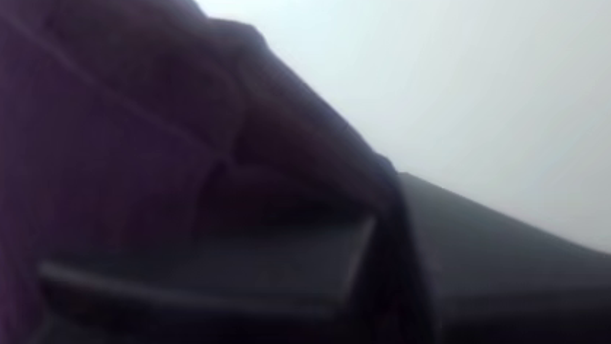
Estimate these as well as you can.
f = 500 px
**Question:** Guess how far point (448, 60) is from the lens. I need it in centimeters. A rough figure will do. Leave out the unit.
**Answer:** 63

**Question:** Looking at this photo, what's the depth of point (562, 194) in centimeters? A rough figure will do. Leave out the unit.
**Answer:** 61

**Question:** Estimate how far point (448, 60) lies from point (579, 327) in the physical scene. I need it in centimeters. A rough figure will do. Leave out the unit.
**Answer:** 64

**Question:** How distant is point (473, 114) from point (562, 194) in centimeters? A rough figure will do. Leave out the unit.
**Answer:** 17

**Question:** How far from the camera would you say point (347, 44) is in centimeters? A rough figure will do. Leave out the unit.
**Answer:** 69

